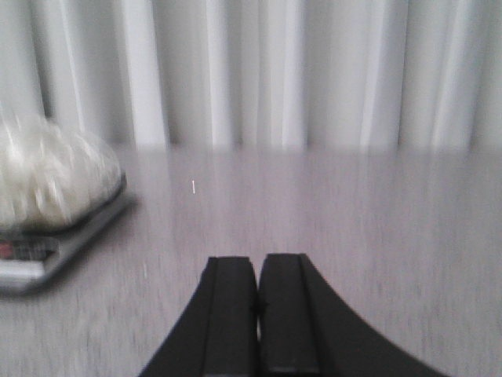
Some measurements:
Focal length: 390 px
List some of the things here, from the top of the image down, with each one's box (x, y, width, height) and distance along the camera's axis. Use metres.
- white curtain: [0, 0, 502, 151]; 0.672 m
- white plastic bag: [0, 117, 121, 114]; 0.342 m

